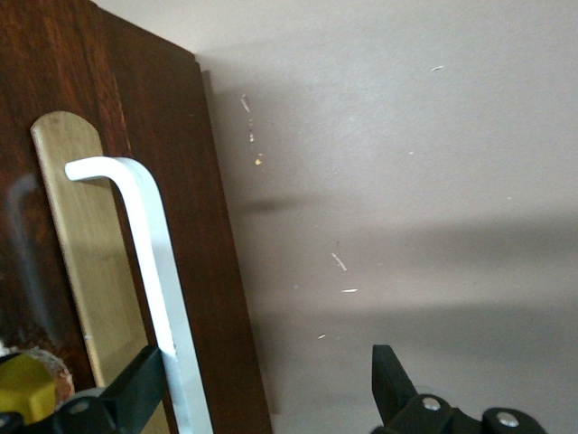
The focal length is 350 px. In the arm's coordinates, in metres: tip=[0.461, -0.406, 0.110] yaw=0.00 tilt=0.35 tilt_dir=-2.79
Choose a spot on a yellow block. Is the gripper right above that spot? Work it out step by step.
Yellow block: at (27, 384)
Going straight down, the gripper lands at: (327, 271)
Gap right in the picture ≈ -0.076 m
Gap up in the picture ≈ 0.008 m (measured in the arm's xy plane; from this camera angle, the point appears below the landing spot)
Picture right, in the arm's axes = (cos(yaw), sin(yaw)) = (cos(0.00), sin(0.00)) = (1.000, 0.000)
Picture up, in the arm's axes = (-sin(yaw), cos(yaw)) = (0.000, 1.000)
Move = gap right * picture right + gap up * picture up = -0.076 * (1.000, 0.000) + 0.008 * (0.000, 1.000) = (-0.076, 0.008) m
New position = tip + move = (0.461, -0.406) + (-0.076, 0.008) = (0.385, -0.398) m
Distance to move = sqrt((-0.076)^2 + 0.008^2) = 0.076 m
Lined up (within 0.02 m)? 0.076 >= 0.02, so no
